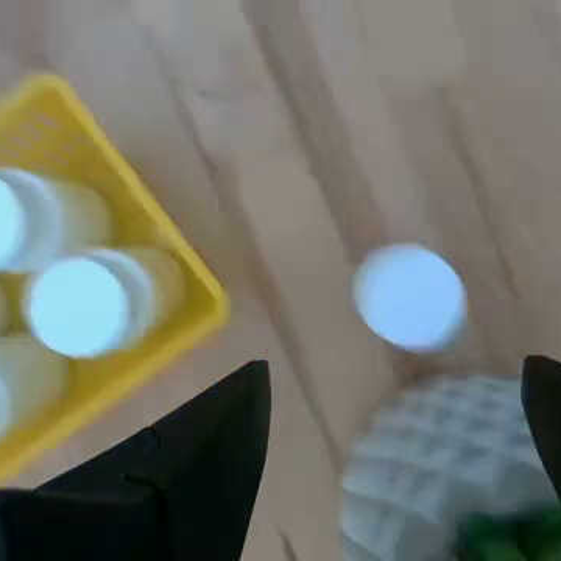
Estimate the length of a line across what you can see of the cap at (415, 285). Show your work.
Physical size ≈ 3.5 cm
Edge pixels: (388, 341), (432, 253)
Size in the image = sqrt((432 - 388)^2 + (341 - 253)^2) = 98 px
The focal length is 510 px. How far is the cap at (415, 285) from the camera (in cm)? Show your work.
Distance = focal length * physical size / size in the image = 510 * 3.5 / 98 = 18.2 cm
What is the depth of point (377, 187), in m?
0.245
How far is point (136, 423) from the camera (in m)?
0.252
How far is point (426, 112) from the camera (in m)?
0.243
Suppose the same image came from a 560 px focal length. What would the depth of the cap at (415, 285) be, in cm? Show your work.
Distance = focal length * physical size / size in the image = 560 * 3.5 / 98 = 20.0 cm
